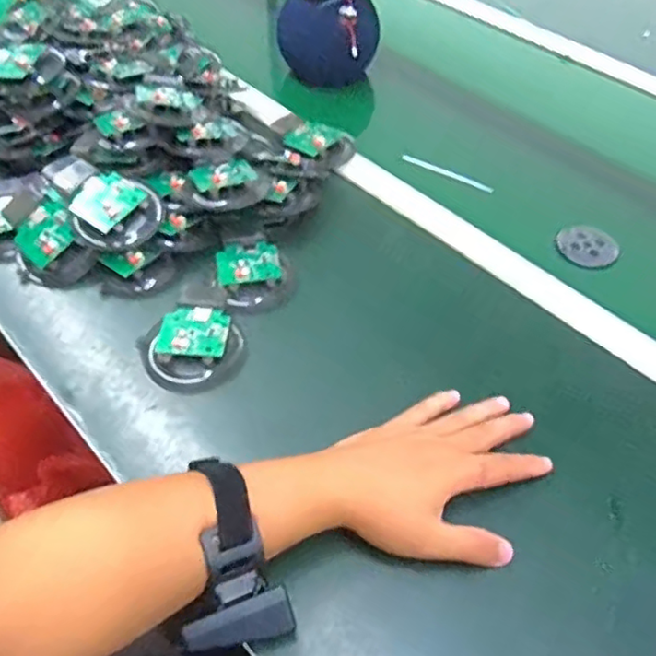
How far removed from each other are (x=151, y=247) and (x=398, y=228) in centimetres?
25.8

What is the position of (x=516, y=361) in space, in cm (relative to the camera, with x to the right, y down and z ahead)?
(17.5, 3.2, 56.4)

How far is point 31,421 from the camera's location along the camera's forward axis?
36.69 inches

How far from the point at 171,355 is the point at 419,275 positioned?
10.39 inches

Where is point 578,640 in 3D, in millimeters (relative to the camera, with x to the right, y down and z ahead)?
(169, 211, 393)

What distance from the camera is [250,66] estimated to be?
7.998ft

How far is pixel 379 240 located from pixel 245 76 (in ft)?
6.722

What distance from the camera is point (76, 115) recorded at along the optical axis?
2.326ft

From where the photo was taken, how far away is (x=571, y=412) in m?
0.521

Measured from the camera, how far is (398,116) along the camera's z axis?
897 millimetres

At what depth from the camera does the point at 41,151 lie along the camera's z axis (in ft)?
2.313

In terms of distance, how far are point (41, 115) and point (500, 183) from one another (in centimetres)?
65.9

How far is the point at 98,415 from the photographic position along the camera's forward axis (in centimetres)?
50.2

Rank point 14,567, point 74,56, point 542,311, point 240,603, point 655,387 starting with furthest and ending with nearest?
point 74,56 → point 542,311 → point 655,387 → point 240,603 → point 14,567

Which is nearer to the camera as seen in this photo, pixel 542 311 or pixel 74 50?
pixel 542 311

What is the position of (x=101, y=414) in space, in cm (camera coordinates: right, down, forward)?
(-19.0, 7.3, 50.3)

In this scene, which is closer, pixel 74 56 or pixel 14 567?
pixel 14 567

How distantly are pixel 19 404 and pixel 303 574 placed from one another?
0.690m

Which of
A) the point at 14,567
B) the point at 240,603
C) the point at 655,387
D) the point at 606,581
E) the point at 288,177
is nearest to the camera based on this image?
the point at 14,567

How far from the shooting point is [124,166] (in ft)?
2.164

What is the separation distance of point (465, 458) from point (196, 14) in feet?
7.801

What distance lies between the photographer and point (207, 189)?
2.014 ft

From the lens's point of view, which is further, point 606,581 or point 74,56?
point 74,56
